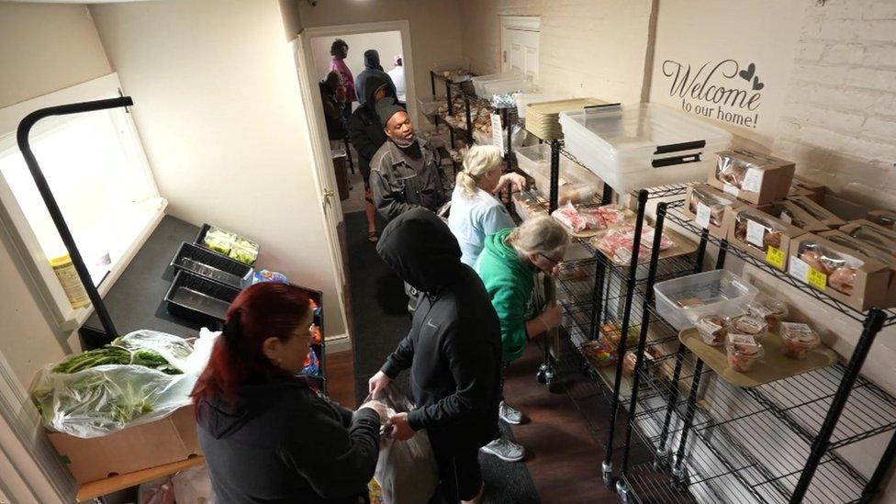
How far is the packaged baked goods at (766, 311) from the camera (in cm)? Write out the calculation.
Edge pixels: (753, 299), (782, 321)
Physical size ≈ 11.8 cm
Apparent size = √((782 − 753)² + (321 − 299)²) = 36 px
Focal length ≈ 470 px
Distance from the camera = focal length × physical size ÷ apparent size = 470 × 11.8 ÷ 36 = 154.1 cm
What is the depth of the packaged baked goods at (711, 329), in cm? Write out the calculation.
Edge pixels: (696, 327), (727, 327)
Physical size ≈ 10.1 cm
Apparent size = 727 − 696 = 31 px
Distance from the camera = focal length × physical size ÷ apparent size = 470 × 10.1 ÷ 31 = 153.1 cm
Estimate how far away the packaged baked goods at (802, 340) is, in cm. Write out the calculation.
Edge pixels: (781, 338), (820, 338)
Physical size ≈ 11.8 cm
Apparent size = 820 − 781 = 39 px
Distance from the camera = focal length × physical size ÷ apparent size = 470 × 11.8 ÷ 39 = 142.2 cm
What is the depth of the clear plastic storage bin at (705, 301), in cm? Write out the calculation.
Edge pixels: (656, 313), (754, 286)
Physical size ≈ 37.3 cm
Apparent size = √((754 − 656)² + (313 − 286)²) = 102 px
Distance from the camera = focal length × physical size ÷ apparent size = 470 × 37.3 ÷ 102 = 171.9 cm
